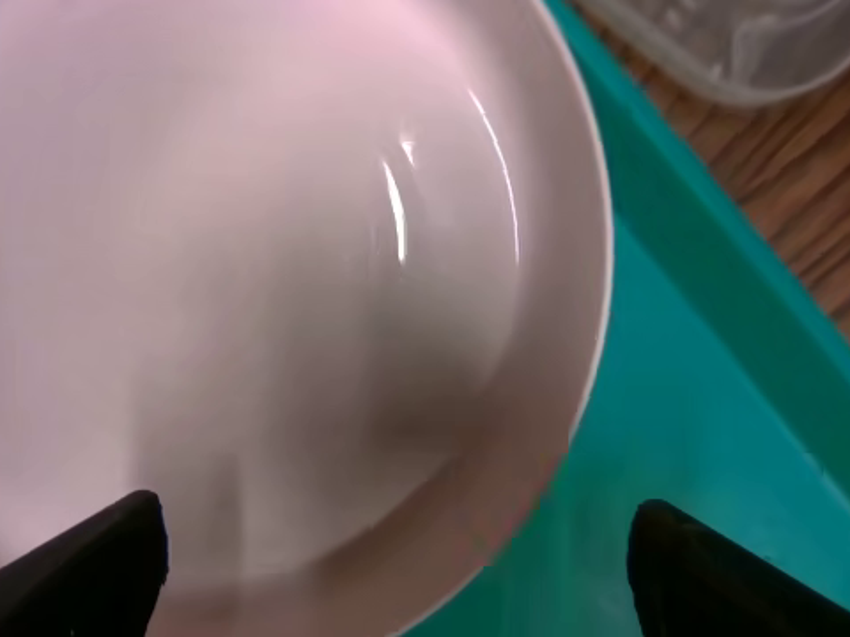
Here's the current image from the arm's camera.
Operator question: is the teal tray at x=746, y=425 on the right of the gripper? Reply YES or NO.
YES
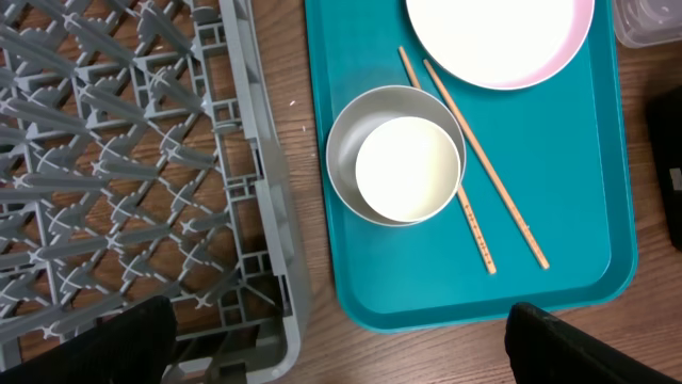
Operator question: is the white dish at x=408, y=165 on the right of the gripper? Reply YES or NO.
YES
